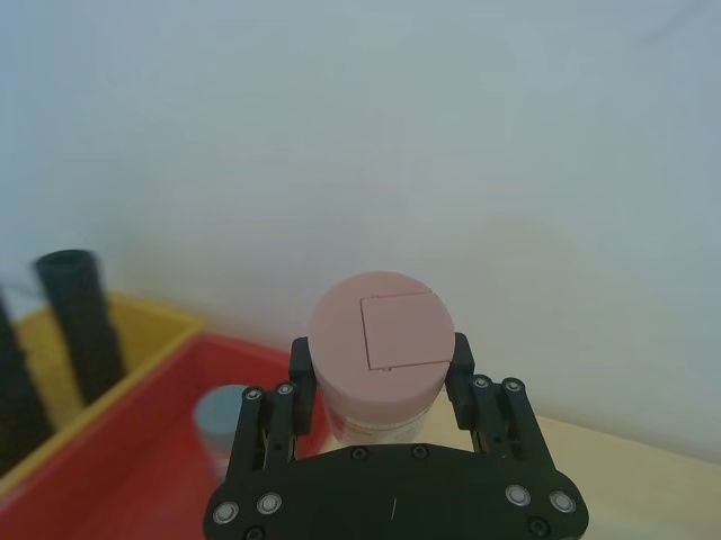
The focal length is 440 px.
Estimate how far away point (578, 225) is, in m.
0.29
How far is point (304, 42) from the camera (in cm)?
31.7
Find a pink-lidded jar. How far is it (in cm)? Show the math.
Pixel: (381, 336)
Opposite edges: (312, 358), (451, 358)
Size in the image = 451 - 312 = 139 px
Actual size ≈ 4.8 cm
Distance = focal length * actual size / size in the image = 440 * 4.8 / 139 = 15.2 cm
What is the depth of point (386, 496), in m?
0.10
